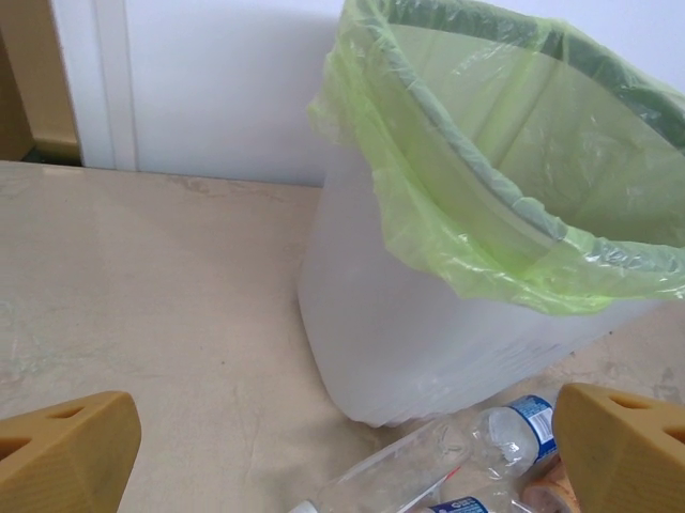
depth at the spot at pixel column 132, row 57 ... 44 cm
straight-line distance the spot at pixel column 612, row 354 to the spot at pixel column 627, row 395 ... 58 cm
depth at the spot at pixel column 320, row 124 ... 28 cm
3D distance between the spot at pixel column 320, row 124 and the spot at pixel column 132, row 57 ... 29 cm
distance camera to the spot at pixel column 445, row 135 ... 18 cm
